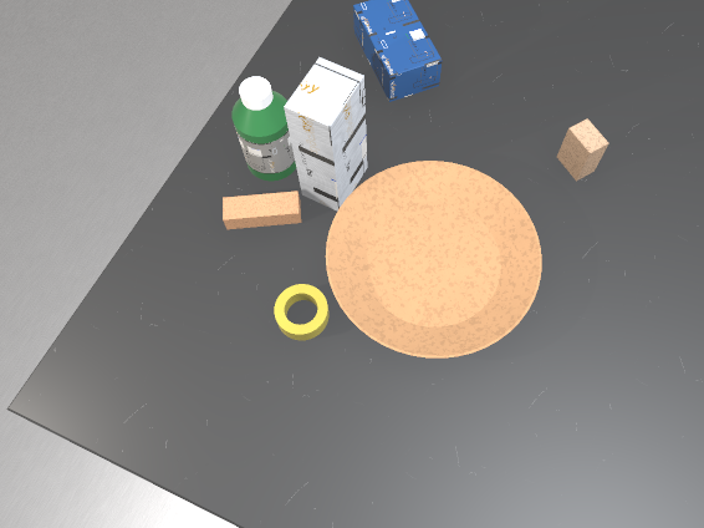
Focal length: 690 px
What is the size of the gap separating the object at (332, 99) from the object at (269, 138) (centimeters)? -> 2
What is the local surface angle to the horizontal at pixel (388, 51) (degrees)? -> 0
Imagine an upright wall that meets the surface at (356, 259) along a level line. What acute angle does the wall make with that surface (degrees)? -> 60
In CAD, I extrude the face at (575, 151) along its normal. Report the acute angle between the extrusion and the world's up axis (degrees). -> 90
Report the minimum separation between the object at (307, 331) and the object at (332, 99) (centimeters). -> 9
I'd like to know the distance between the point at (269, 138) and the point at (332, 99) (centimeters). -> 10
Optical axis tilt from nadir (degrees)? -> 24
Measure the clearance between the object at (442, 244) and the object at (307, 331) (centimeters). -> 1
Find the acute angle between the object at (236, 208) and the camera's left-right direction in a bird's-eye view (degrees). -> 5
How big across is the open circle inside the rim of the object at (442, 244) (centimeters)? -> 21
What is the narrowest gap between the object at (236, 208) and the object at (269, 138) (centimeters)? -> 3
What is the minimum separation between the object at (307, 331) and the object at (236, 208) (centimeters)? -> 8
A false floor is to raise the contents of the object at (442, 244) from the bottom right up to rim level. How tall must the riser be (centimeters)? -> 2
